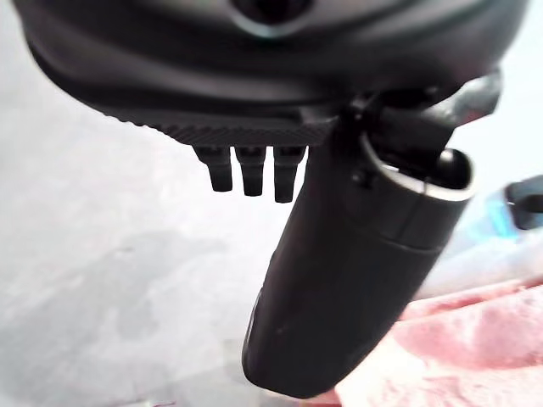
Taking depth into account, what's the distance between the point at column 161, row 256 and the point at column 263, row 74? Use inches.
16.2
what is distance between the point at column 525, row 31 and the point at column 525, row 359
Use inches.
14.4
depth from camera for the point at column 122, row 260
Use inches.
16.4
Give me the direct distance from the point at column 122, row 260 to the point at column 181, row 170. Use inches.
7.1
Which one's nearer, the point at column 539, row 342 or the point at column 181, row 170?
point at column 539, row 342
Could you check which is nearer to the camera, the point at column 161, row 256 or the point at column 263, row 74?
point at column 263, row 74
How far from the camera would you say the point at column 525, row 359 is? Use inches.
9.8
Please report the distance between the lens and the point at column 525, row 31. Use inches.
11.6
